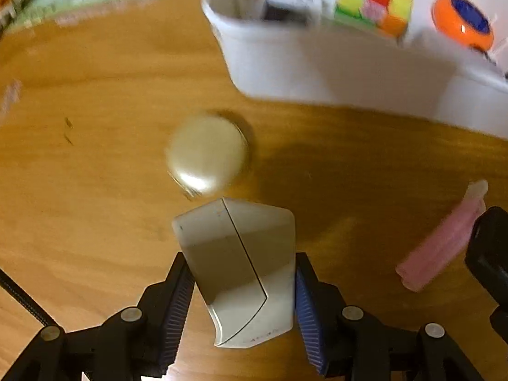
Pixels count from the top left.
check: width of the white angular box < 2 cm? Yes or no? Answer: no
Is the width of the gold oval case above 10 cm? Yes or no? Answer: no
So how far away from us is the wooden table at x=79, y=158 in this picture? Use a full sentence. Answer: The camera is separated from the wooden table by 18.1 cm.
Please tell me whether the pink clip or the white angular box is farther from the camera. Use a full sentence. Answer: Given the pink clip and the white angular box, the farther one from the lens is the pink clip.
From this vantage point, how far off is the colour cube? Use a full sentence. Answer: From the lens, the colour cube is about 17.0 cm away.
